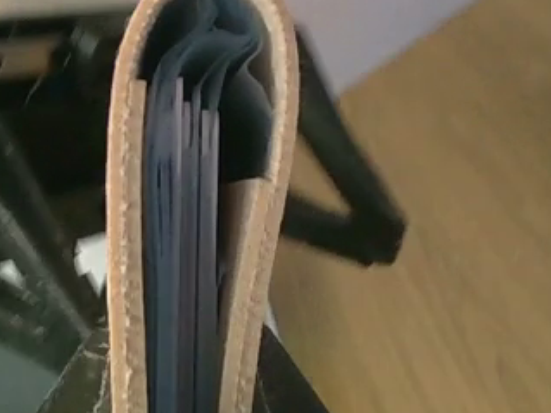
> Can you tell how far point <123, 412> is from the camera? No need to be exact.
Roughly 7 cm.
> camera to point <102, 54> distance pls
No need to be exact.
I'd estimate 17 cm.
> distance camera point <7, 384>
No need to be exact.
It's about 73 cm away.
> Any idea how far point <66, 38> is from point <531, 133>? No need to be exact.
~43 cm
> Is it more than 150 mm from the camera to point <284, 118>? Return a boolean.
false
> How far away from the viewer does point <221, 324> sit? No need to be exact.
Roughly 7 cm from the viewpoint.
